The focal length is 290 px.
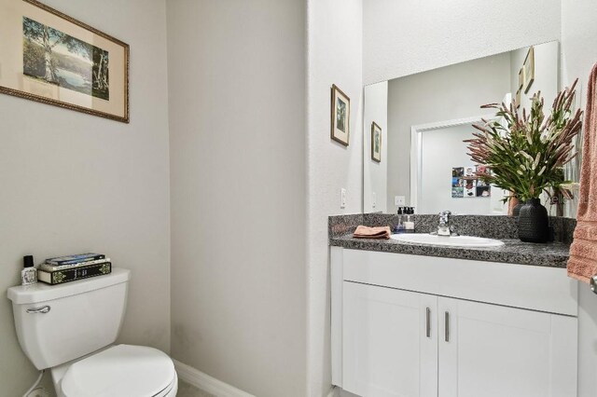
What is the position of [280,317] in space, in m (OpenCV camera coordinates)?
(-0.09, 0.60, 1.46)

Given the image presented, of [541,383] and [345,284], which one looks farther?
[345,284]

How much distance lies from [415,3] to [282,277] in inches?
72.7

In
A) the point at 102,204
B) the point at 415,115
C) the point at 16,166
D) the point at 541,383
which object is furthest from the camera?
the point at 415,115

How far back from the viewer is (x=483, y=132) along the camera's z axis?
1.55 m

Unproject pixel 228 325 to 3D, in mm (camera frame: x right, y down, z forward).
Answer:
(-397, 718, 1637)

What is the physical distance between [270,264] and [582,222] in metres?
1.24

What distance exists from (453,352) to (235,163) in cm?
136

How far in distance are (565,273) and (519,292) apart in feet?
0.52

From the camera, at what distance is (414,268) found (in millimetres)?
1292

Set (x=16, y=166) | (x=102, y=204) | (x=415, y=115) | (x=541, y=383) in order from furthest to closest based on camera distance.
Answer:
(x=415, y=115) > (x=102, y=204) > (x=16, y=166) > (x=541, y=383)

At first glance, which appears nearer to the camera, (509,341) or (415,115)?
(509,341)

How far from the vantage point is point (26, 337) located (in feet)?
3.79

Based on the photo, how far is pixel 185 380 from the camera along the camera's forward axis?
1.78 metres

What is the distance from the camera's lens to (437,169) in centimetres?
176

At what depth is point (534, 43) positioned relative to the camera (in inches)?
58.6

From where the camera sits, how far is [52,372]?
1.20m

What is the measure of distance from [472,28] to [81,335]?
2507mm

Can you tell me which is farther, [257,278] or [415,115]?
[415,115]

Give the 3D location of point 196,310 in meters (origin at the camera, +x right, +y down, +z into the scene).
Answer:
(-0.63, 0.69, 1.78)

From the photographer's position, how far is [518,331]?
1.09 meters

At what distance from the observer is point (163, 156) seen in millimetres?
1873

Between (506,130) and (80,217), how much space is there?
2.25m
